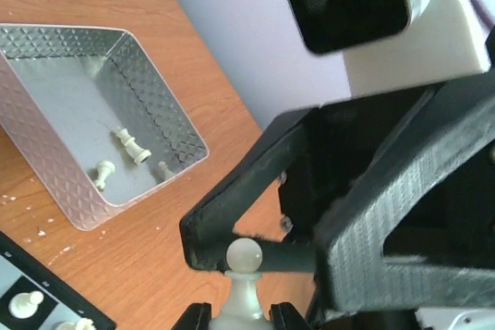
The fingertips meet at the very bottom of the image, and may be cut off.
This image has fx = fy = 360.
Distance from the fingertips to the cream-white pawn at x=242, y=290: 0.021 meters.
